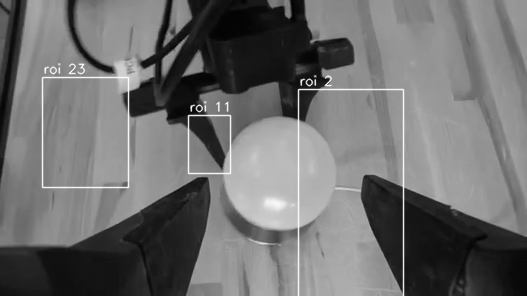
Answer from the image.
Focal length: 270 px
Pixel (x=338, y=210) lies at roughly 27.4 centimetres from the camera.
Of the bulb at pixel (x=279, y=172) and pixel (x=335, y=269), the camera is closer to the bulb at pixel (x=279, y=172).
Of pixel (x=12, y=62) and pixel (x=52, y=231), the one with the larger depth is pixel (x=12, y=62).
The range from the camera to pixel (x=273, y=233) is 26.7 centimetres.
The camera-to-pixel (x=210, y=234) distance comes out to 26.9 centimetres.
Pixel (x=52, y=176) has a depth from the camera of 28.1 centimetres.
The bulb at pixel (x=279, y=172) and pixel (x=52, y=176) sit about 27.8 centimetres from each other.
